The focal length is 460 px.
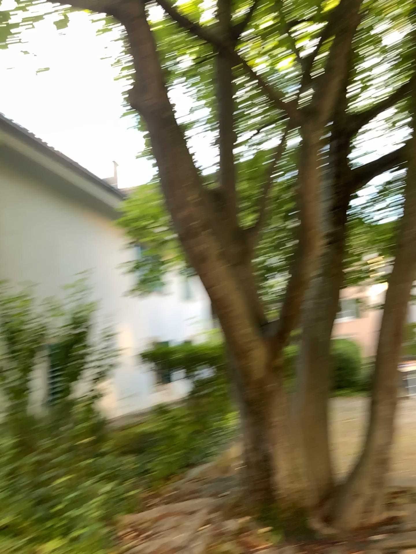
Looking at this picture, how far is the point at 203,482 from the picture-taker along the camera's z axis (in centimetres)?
424

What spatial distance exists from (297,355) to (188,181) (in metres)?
1.40

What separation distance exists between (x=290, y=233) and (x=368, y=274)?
38.7 inches

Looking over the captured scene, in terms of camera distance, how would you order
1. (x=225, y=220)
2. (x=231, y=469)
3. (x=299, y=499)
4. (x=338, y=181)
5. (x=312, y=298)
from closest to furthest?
(x=338, y=181), (x=225, y=220), (x=312, y=298), (x=299, y=499), (x=231, y=469)

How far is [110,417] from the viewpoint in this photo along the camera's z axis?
437cm

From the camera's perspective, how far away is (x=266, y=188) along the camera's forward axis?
3508mm

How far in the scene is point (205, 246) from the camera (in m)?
2.63

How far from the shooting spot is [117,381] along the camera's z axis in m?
4.41

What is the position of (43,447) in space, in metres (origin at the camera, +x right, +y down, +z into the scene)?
(-1.18, 1.28, 3.35)

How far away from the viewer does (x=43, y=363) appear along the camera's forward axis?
4.16m

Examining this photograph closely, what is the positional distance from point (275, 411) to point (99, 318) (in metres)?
2.08

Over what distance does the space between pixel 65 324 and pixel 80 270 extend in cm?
56

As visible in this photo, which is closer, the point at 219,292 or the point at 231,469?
the point at 219,292

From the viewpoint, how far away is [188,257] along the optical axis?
2.69 m

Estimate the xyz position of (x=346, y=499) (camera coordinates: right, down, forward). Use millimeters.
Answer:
(1018, 1670, 3375)

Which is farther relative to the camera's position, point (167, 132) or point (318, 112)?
point (167, 132)

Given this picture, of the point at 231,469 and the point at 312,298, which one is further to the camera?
the point at 231,469

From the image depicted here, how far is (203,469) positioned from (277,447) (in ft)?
4.99

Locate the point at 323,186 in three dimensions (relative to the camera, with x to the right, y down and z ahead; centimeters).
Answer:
(62, -45, 247)

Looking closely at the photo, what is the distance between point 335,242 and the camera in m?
2.65

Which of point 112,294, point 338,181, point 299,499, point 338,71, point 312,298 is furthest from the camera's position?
point 112,294

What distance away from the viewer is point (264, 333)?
2947mm

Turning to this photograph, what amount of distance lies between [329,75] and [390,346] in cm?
200
